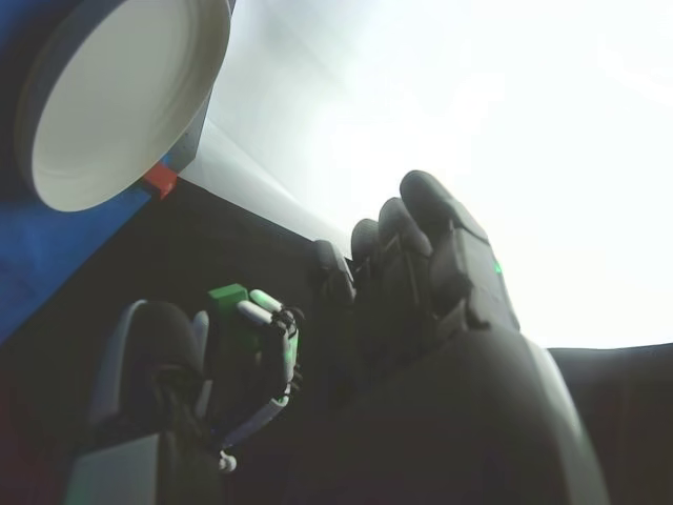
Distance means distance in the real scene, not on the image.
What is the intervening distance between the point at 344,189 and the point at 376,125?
11.3cm

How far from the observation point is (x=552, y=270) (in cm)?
55.9

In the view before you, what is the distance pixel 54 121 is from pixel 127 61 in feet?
0.224

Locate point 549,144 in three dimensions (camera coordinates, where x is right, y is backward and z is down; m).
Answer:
(0.228, -0.416, -0.150)

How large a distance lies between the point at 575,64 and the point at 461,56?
116mm

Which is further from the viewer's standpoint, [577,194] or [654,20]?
[577,194]

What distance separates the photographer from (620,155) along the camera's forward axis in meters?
0.406

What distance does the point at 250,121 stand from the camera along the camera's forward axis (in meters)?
0.474

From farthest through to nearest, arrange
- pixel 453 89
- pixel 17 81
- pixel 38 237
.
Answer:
pixel 453 89, pixel 38 237, pixel 17 81

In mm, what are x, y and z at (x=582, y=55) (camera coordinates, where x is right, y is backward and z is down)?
(223, -343, -215)

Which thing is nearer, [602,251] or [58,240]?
[58,240]

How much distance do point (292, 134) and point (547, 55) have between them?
1.023 feet

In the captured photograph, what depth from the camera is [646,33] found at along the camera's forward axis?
1.042 feet

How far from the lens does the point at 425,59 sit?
0.378 m

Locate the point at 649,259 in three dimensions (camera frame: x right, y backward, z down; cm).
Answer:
(42.3, -50.0, -1.4)

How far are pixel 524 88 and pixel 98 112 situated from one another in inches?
15.96

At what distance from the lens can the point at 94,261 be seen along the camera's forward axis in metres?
0.400

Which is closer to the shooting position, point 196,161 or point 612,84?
point 612,84

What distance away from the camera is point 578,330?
2.147 feet

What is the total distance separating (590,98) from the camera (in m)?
0.370

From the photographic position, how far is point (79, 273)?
1.273 feet

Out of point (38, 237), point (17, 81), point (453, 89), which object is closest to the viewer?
point (17, 81)

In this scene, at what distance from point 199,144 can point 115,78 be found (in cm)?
27.4
